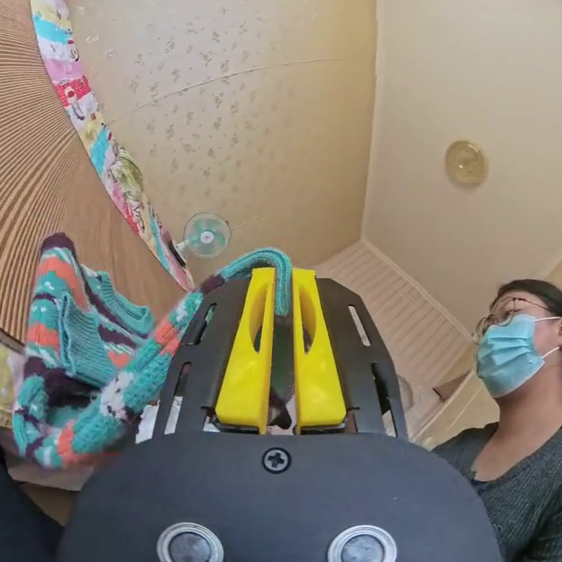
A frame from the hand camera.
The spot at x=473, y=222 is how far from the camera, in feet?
7.4
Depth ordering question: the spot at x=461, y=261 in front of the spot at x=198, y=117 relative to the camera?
nope
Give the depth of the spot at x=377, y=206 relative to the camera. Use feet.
11.2
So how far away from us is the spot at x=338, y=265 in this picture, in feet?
13.2
